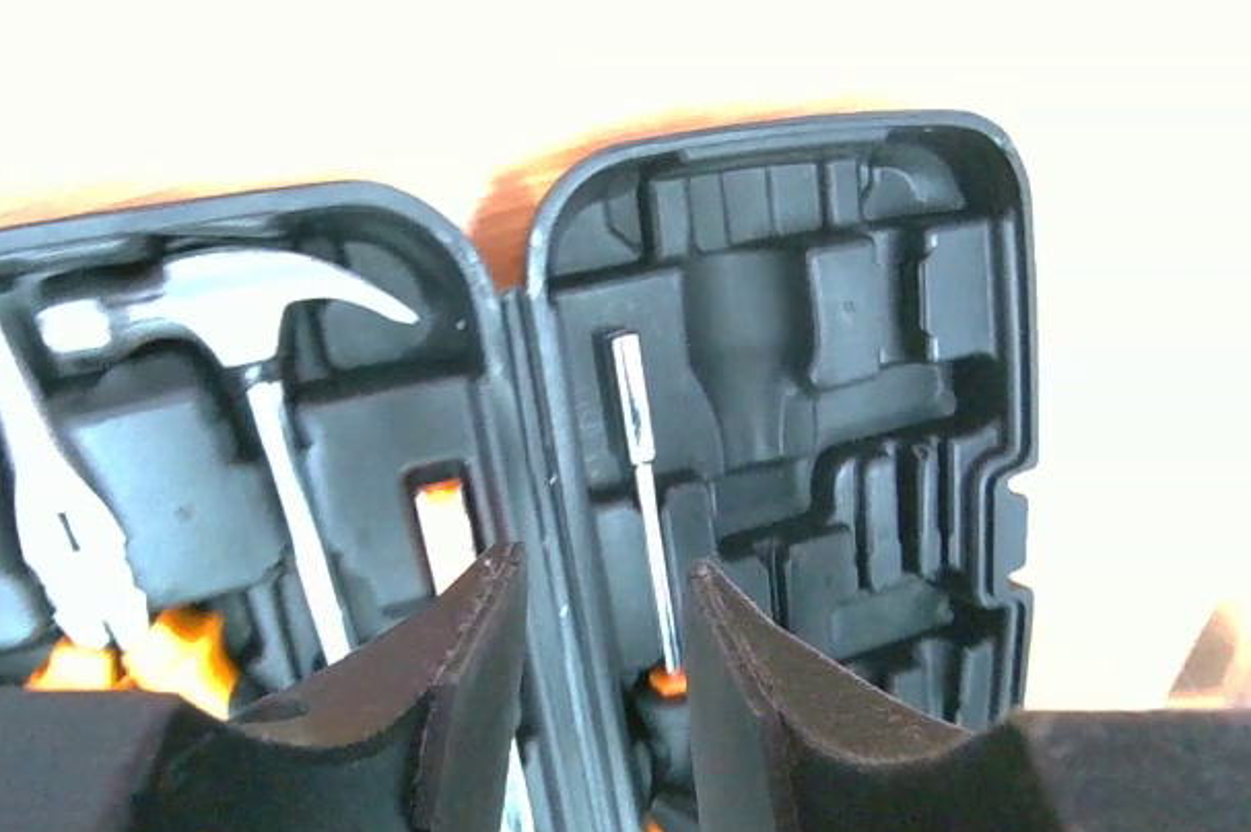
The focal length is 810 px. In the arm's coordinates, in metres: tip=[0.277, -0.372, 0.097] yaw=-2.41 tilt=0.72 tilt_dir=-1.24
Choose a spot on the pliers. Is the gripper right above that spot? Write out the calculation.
Pliers: pixel (58, 524)
Where the gripper would land: (528, 491)
Error right in the image ~ -0.104 m
Error up in the image ~ -0.001 m
Image right, in the arm's axes = (cos(yaw), sin(yaw)) = (cos(-2.41), sin(-2.41)) = (-0.744, -0.668)
Image up, in the arm's axes = (-sin(yaw), cos(yaw)) = (0.668, -0.744)
Move = error right * image right + error up * image up = -0.104 * (-0.744, -0.668) + (-0.001) * (0.668, -0.744) = (0.077, 0.070) m
Goal = tip + move = (0.277, -0.372) + (0.077, 0.070) = (0.354, -0.302) m
Distance to move = sqrt(0.077**2 + 0.070**2) = 0.104 m
Lined up (within 0.02 m)? 0.104 >= 0.02, so no
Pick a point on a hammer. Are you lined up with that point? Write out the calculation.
Hammer: pixel (242, 307)
Where the gripper would land: (528, 491)
Error right in the image ~ -0.065 m
Error up in the image ~ 0.045 m
Image right, in the arm's axes = (cos(yaw), sin(yaw)) = (cos(-2.41), sin(-2.41)) = (-0.744, -0.668)
Image up, in the arm's axes = (-sin(yaw), cos(yaw)) = (0.668, -0.744)
Move = error right * image right + error up * image up = -0.065 * (-0.744, -0.668) + 0.045 * (0.668, -0.744) = (0.078, 0.010) m
Goal = tip + move = (0.277, -0.372) + (0.078, 0.010) = (0.355, -0.362) m
Distance to move = sqrt(0.078**2 + 0.010**2) = 0.079 m
Lined up (within 0.02 m)? 0.079 >= 0.02, so no
